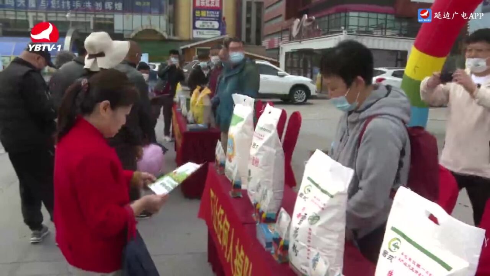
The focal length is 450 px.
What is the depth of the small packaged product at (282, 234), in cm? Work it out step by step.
Endpoints: (282, 207), (279, 262)
Physical span: about 18.7 cm
Apparent span = sqrt((282 - 279)^2 + (262 - 207)^2) = 55 px
Depth = focal length * physical span / apparent span = 450 * 18.7 / 55 = 153.0 cm
